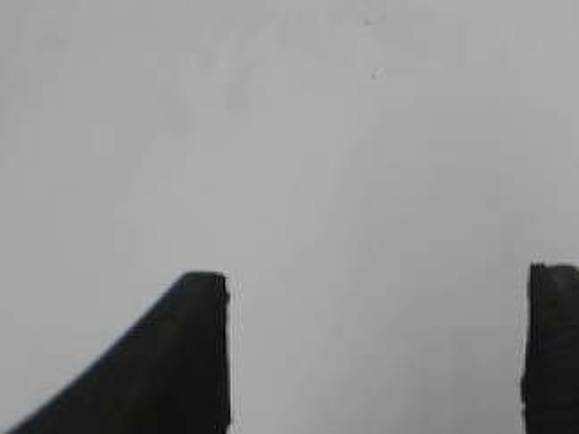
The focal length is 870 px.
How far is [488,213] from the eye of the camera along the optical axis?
39.8 cm

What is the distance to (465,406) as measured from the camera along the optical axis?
352 millimetres

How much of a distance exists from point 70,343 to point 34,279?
0.115ft

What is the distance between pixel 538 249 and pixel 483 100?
8.8cm

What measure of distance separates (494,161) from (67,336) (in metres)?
0.205

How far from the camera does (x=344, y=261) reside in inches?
15.27

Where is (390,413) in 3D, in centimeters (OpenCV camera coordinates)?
(4.0, 7.8, 35.2)

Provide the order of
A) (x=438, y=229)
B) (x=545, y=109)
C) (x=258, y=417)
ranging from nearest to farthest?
1. (x=258, y=417)
2. (x=438, y=229)
3. (x=545, y=109)

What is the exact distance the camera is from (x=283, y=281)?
0.384 metres

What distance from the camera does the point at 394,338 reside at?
36.9 centimetres

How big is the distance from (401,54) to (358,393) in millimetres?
184

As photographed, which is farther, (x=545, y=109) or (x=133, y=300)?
(x=545, y=109)

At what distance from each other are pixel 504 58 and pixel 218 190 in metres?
0.166

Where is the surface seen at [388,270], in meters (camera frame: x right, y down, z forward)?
(0.043, 0.024, 0.385)

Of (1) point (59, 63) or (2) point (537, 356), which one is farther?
(1) point (59, 63)

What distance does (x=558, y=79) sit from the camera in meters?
0.440

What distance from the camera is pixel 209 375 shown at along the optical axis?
0.110 m

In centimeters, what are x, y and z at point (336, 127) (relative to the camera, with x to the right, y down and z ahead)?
(2.3, -4.4, 42.7)

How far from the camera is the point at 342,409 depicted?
35.4 centimetres

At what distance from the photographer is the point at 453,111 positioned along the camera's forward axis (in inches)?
16.94

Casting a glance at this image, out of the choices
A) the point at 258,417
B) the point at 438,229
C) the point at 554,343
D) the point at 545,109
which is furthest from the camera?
the point at 545,109

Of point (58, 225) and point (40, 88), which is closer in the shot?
point (58, 225)

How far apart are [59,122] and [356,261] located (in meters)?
0.160
